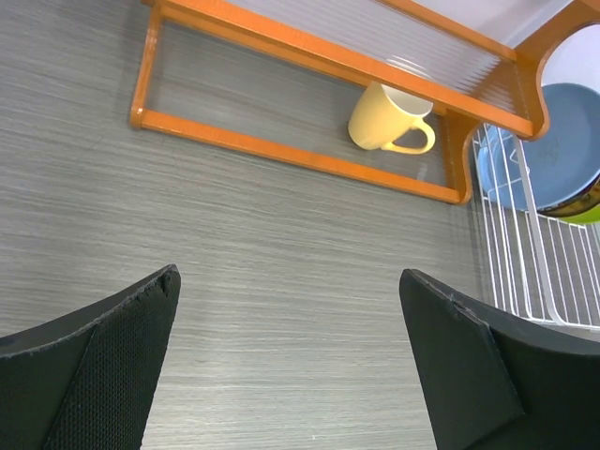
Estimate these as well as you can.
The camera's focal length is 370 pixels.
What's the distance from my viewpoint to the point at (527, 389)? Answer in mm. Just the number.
69
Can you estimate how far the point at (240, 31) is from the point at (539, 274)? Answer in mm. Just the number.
609
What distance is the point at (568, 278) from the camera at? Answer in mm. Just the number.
659
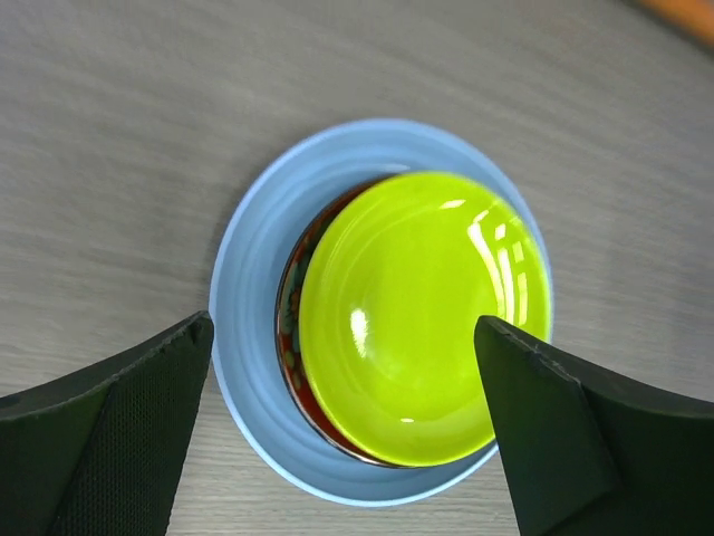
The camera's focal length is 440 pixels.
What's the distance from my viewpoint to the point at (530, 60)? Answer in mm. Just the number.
297
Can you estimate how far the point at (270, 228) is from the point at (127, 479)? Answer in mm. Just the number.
142
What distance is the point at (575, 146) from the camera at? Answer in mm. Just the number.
310
